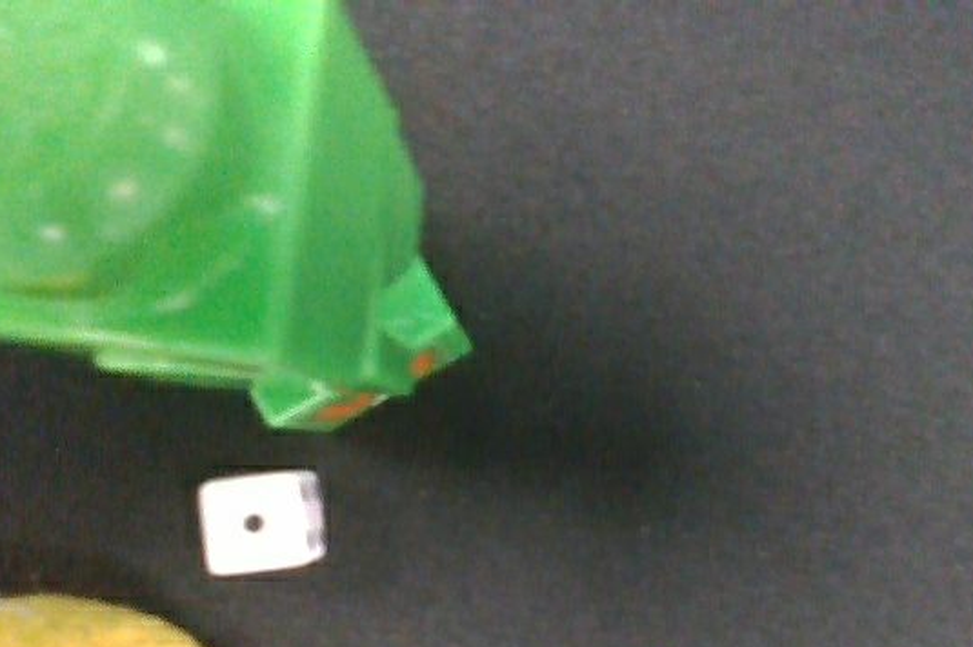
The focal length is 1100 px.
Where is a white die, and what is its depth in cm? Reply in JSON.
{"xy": [262, 518], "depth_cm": 18.2}
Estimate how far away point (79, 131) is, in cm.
7.0
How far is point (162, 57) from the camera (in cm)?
7.2
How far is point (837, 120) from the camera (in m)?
0.20
